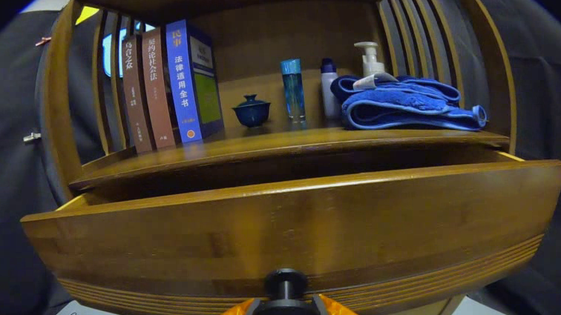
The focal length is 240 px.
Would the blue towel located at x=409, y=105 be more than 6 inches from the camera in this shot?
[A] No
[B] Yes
[B] Yes
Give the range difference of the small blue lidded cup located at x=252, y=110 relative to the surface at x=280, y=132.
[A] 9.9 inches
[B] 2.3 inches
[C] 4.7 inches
[C] 4.7 inches
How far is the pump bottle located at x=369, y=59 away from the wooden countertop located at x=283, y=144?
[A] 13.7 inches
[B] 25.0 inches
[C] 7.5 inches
[A] 13.7 inches
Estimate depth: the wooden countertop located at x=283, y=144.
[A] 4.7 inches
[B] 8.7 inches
[B] 8.7 inches
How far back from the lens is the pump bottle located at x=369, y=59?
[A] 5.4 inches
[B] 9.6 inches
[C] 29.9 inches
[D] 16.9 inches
[D] 16.9 inches
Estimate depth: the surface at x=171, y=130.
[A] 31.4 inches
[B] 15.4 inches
[B] 15.4 inches
